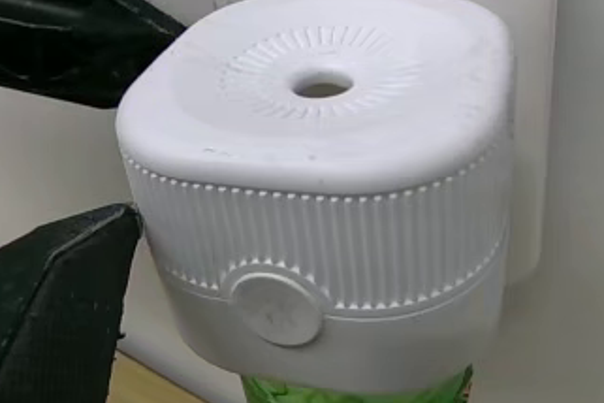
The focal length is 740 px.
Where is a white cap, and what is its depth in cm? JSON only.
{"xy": [318, 138], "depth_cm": 9.2}
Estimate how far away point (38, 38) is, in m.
0.149
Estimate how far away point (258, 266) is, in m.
0.096
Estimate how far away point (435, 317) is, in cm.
9.9
